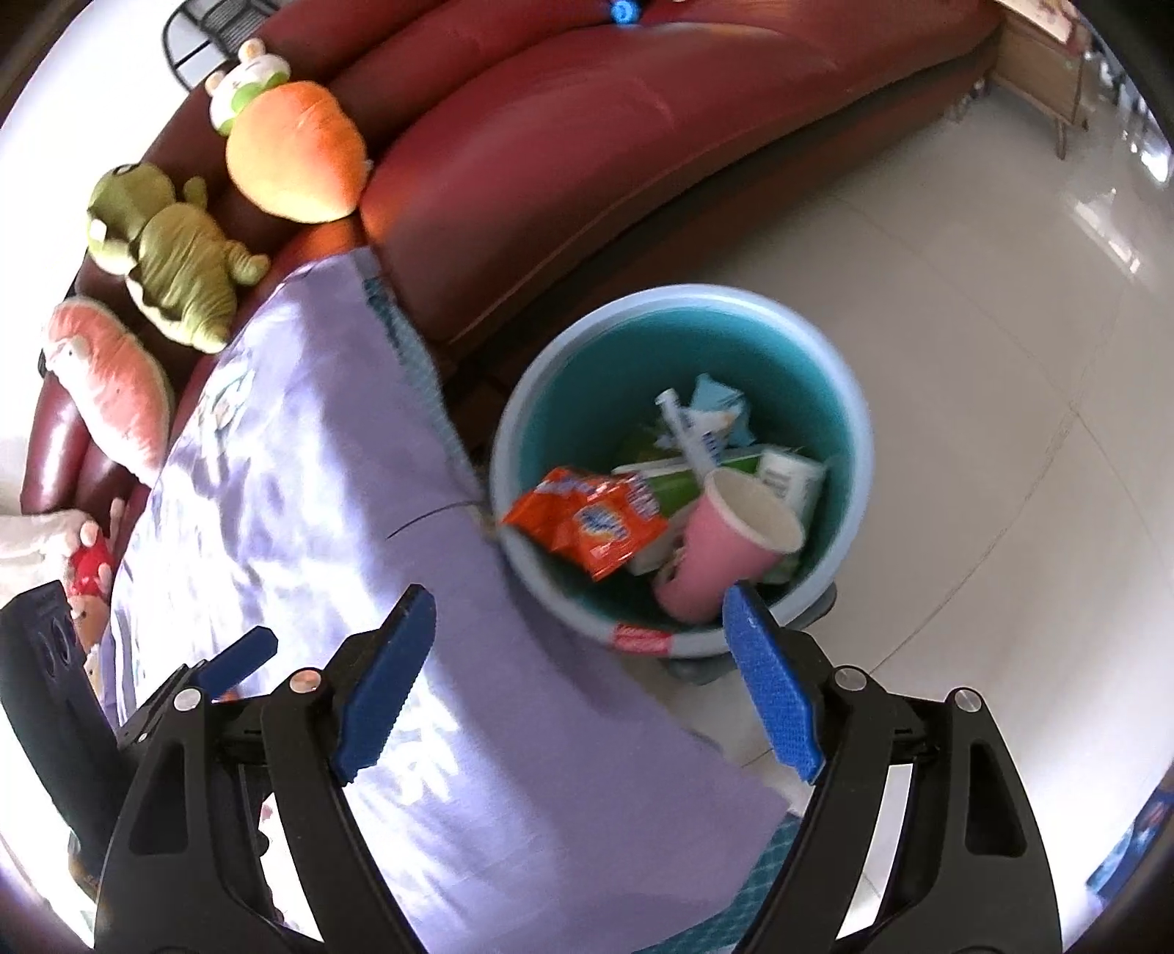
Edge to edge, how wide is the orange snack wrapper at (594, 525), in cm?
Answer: 7.5 centimetres
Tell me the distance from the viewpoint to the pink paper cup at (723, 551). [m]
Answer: Depth: 0.240 metres.
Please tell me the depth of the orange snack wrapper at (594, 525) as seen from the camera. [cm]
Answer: 26.1 centimetres from the camera.
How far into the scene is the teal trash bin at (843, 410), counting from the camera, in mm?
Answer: I'd estimate 226 millimetres.
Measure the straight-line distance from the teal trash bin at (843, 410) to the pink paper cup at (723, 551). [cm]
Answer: roughly 10.8 centimetres
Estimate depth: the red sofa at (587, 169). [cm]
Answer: I'd estimate 42.2 centimetres.
